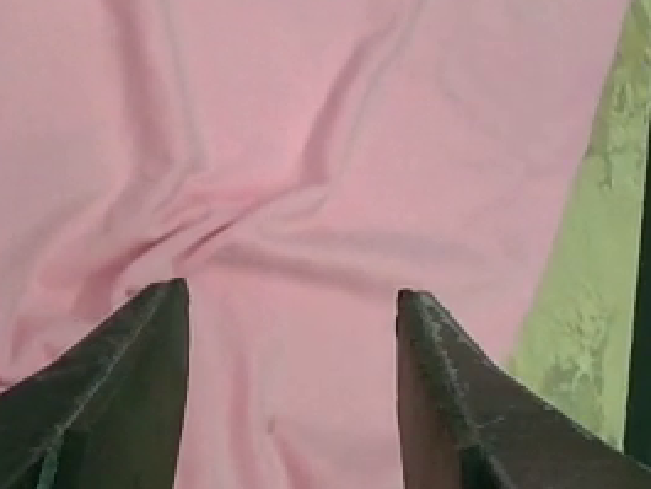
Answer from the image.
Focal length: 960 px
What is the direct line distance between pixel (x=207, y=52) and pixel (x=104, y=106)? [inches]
About 1.9 in apart.
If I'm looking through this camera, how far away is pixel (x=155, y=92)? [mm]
346 mm.
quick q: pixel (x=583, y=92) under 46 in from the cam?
yes
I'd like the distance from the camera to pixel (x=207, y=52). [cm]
It's roughly 36.2 cm from the lens.
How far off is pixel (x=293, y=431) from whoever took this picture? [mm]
I'd say 349 mm.
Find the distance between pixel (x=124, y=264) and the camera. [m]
About 0.328 m from the camera.
